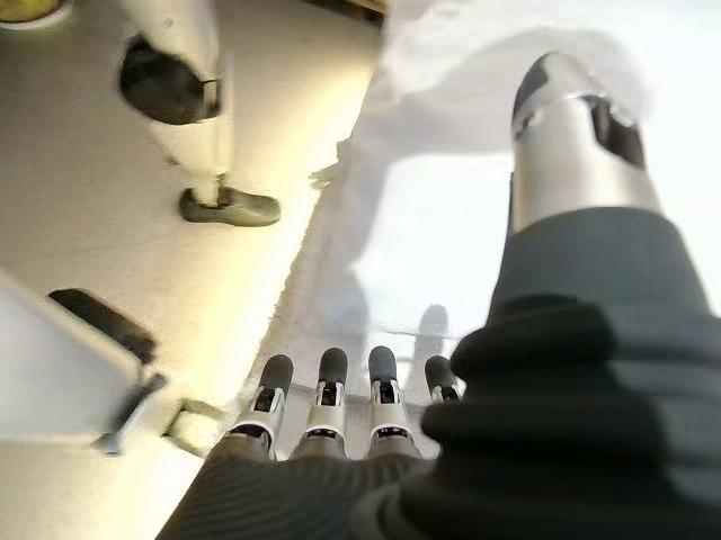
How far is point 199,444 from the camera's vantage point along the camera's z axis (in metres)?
0.50

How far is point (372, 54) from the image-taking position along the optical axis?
0.87 m

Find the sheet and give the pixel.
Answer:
[451,224]
